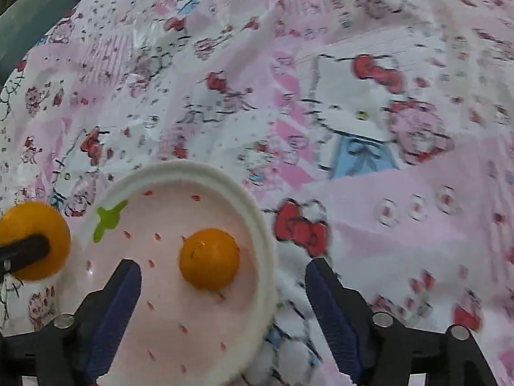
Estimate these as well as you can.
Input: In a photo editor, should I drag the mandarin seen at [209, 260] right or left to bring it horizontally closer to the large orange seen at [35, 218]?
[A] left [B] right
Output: A
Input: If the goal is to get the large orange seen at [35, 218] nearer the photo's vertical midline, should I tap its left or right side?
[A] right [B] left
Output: B
